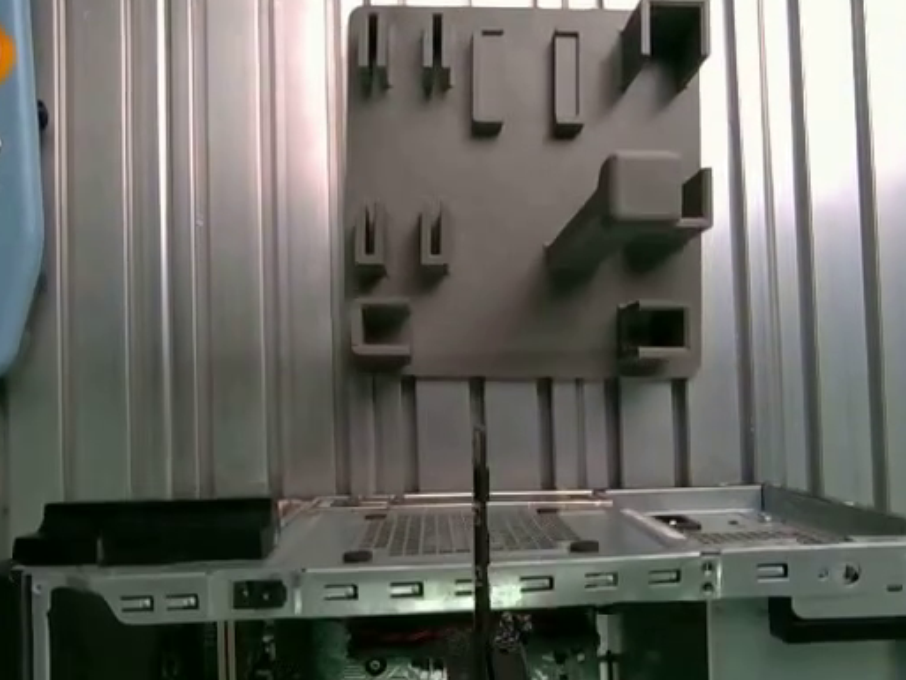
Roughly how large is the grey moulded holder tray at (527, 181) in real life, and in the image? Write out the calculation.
Real span ~ 21.5 cm
Opposite edges: (528, 9), (528, 377)
Span in the image = 377 - 9 = 368 px
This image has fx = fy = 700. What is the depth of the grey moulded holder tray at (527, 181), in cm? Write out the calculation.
Distance = focal length * real span / span in the image = 700 * 21.5 / 368 = 40.9 cm
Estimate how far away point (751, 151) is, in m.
0.418
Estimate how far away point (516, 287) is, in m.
0.406
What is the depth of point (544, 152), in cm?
40.6
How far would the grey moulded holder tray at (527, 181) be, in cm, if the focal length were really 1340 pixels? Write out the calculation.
Distance = focal length * real span / span in the image = 1340 * 21.5 / 368 = 78.3 cm
